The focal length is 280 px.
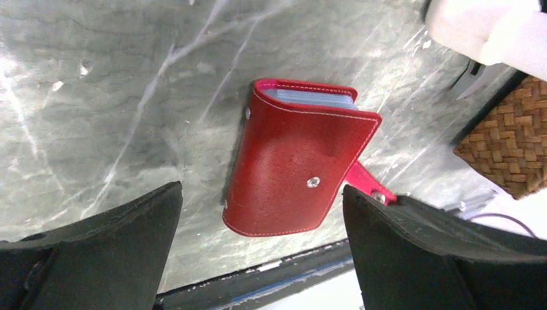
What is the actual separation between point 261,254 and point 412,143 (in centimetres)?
19.5

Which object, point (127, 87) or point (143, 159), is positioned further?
point (143, 159)

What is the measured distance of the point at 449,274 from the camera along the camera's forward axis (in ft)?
0.193

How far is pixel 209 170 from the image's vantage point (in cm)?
17.6

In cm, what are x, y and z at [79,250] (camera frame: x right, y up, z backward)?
(-5.0, -2.4, -7.1)

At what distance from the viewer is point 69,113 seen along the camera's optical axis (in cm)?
11.6

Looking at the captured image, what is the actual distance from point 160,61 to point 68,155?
0.063 meters

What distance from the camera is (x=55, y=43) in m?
0.099

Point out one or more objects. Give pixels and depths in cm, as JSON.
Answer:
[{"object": "card holder", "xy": [297, 174], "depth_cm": 16.5}]

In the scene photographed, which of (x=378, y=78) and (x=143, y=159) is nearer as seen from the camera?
(x=143, y=159)

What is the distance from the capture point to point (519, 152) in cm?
27.7

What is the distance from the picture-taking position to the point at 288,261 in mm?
344

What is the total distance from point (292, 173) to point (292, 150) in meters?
0.018

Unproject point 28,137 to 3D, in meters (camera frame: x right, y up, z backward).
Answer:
(-0.102, 0.008, -0.115)

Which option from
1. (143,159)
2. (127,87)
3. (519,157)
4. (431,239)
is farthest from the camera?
(519,157)

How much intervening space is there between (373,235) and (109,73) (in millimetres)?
123

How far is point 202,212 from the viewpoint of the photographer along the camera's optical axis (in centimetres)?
20.1

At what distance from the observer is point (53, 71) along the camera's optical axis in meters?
0.104
